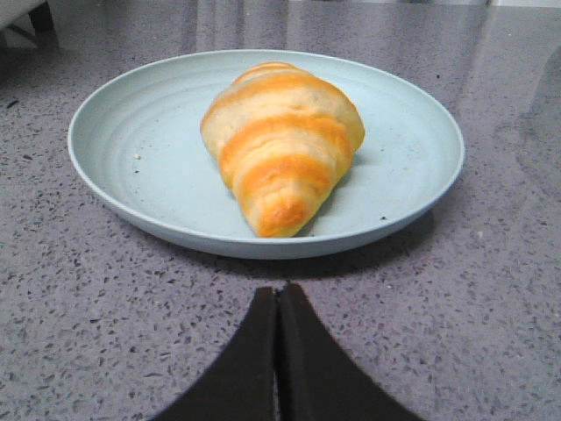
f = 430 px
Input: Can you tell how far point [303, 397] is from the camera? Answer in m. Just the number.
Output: 0.066
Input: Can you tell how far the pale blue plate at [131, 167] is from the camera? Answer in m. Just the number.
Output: 0.233
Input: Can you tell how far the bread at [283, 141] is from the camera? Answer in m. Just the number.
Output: 0.193
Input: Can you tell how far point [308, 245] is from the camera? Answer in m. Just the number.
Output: 0.164
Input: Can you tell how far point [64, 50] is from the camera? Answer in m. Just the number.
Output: 0.371
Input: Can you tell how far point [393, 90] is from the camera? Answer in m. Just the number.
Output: 0.282
